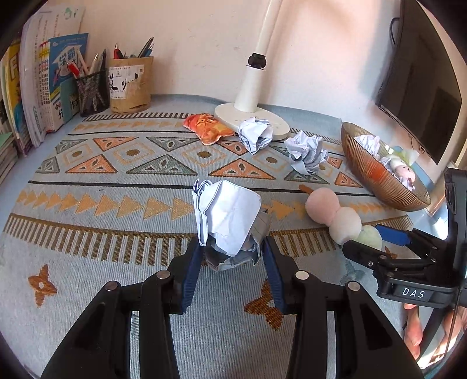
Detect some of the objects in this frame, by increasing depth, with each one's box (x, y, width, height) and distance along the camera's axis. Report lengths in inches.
brown pen holder: [109, 57, 44, 56], 9.7 in
orange snack packet: [183, 113, 52, 32], 9.9 in
white stand: [215, 0, 75, 140], 13.5 in

